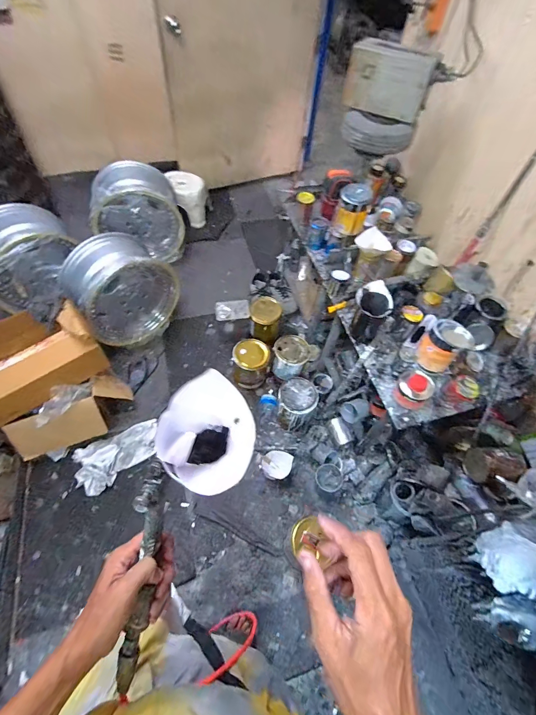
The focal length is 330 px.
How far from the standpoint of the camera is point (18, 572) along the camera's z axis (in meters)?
1.154

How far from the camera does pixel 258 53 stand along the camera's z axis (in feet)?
6.135

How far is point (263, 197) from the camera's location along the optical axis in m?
2.267

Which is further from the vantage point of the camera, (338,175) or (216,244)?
(216,244)

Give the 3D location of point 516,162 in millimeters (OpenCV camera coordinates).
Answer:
(731, -575, 986)

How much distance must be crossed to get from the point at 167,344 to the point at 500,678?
1.628 meters

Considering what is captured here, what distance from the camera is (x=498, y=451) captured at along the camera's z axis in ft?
3.408

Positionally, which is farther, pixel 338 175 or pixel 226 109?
pixel 226 109

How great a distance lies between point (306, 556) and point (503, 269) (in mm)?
1159

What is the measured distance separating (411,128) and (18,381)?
1580mm

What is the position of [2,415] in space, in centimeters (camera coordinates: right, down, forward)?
(-94.9, 20.6, 119.7)

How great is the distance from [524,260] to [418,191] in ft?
1.736

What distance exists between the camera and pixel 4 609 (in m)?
1.099

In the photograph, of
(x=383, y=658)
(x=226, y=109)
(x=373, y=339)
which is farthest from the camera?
(x=226, y=109)

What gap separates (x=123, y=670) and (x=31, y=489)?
1174mm

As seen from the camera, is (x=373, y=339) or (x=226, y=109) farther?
(x=226, y=109)

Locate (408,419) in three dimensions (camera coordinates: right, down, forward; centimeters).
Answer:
(41.0, 18.0, 97.7)

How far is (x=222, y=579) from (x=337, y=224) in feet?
4.368

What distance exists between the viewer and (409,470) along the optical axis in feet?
4.009

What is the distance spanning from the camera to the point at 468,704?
3.109ft

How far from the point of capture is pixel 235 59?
184.9 centimetres

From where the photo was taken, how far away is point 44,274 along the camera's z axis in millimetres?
1581

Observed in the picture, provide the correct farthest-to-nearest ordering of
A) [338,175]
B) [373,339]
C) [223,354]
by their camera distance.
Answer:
1. [223,354]
2. [338,175]
3. [373,339]
